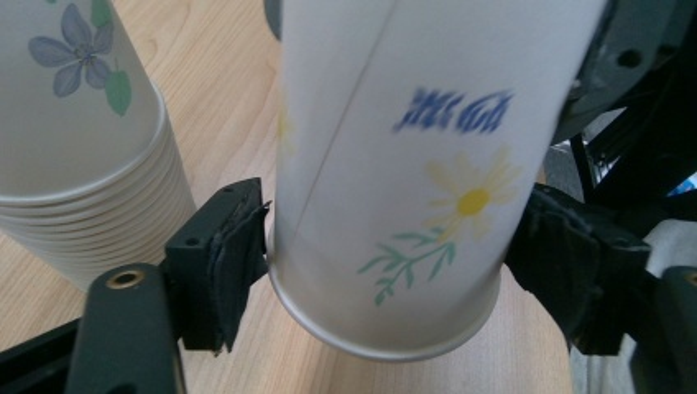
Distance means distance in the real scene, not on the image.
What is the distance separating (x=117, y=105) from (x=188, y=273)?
0.072 m

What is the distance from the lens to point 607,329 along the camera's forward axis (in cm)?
7.6

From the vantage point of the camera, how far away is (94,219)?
12.8 centimetres

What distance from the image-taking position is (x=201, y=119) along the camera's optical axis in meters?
0.263

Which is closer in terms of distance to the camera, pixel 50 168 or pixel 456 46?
pixel 456 46

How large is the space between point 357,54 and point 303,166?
2.4cm

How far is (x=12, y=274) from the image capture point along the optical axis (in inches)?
7.19

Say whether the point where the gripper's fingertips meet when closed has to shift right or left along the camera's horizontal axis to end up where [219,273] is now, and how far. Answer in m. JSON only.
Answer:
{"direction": "left", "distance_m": 0.036}

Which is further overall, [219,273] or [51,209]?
[51,209]

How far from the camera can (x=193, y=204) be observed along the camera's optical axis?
7.69 inches

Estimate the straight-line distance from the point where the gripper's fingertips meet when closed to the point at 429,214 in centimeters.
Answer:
4.9

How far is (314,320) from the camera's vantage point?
86 millimetres

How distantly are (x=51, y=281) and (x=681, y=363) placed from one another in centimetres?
24.4

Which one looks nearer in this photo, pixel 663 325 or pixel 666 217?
pixel 663 325

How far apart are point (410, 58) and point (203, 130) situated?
0.238 meters

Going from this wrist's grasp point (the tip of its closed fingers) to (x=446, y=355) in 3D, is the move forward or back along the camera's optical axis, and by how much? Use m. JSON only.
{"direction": "forward", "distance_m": 0.087}

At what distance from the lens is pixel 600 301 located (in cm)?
7.3

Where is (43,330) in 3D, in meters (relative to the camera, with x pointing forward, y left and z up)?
(0.172, 0.148, -0.065)

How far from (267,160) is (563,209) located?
0.666ft

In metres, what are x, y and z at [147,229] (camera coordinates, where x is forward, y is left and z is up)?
(0.153, 0.087, -0.014)

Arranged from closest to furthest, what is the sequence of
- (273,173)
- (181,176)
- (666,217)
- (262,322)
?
(181,176) → (262,322) → (273,173) → (666,217)

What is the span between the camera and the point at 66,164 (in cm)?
10.8

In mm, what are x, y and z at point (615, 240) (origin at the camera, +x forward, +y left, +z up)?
(71, -54, -9)

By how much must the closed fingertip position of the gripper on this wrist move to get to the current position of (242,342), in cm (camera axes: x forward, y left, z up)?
(7.1, 6.5, -6.8)

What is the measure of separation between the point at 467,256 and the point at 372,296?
2.2cm

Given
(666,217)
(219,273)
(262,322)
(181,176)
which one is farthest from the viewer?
(666,217)

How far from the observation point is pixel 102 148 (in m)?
0.112
